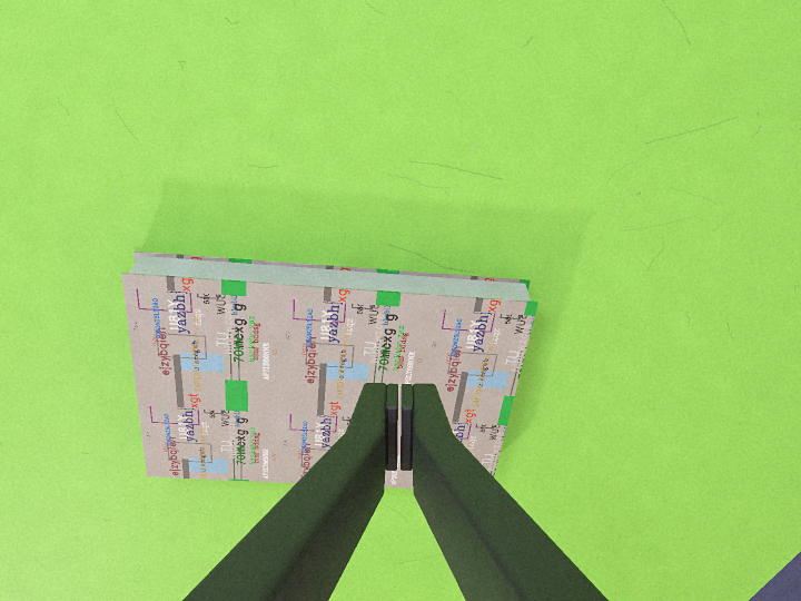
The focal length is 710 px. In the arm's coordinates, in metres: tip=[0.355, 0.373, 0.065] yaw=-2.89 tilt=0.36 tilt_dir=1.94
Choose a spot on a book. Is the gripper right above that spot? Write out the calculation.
Book: pixel (307, 357)
Spot straight below the gripper: (385, 145)
Error right in the picture ~ -0.035 m
Error up in the picture ~ -0.092 m
Picture right, in the arm's axes = (cos(yaw), sin(yaw)) = (cos(-2.89), sin(-2.89)) = (-0.969, -0.249)
Picture up, in the arm's axes = (-sin(yaw), cos(yaw)) = (0.249, -0.969)
Move = error right * picture right + error up * picture up = -0.035 * (-0.969, -0.249) + (-0.092) * (0.249, -0.969) = (0.011, 0.098) m
New position = tip + move = (0.355, 0.373) + (0.011, 0.098) = (0.366, 0.471) m
Distance to move = sqrt(0.011**2 + 0.098**2) = 0.099 m
Lined up (within 0.02 m)? 0.099 >= 0.02, so no
